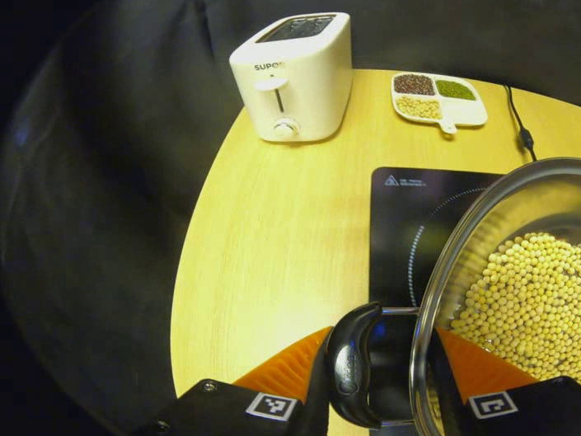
<question>What distance is the round wooden table at pixel <266, 247> from the camera at, in centimetres?</question>
<answer>About 25.9 cm.</answer>
<question>Which has more distance from the camera: the spot at pixel <466, 276> or the black induction cooktop at pixel <403, 222>?</question>
<answer>The black induction cooktop at pixel <403, 222>.</answer>
<question>What is the depth value of the white toaster at pixel <292, 78>, in centimetres?</question>
<answer>About 22.1 cm.</answer>
<question>Camera distance of the spot at pixel <351, 286>, in centimetres?</question>
<answer>About 21.6 cm.</answer>
<question>please estimate depth for the spot at pixel <492, 156>
Give it in centimetres.</question>
<answer>About 23.7 cm.</answer>
<question>How far does the round wooden table at pixel <266, 247> sit from the spot at pixel <351, 286>, in centimetres?</question>
<answer>About 9.3 cm.</answer>
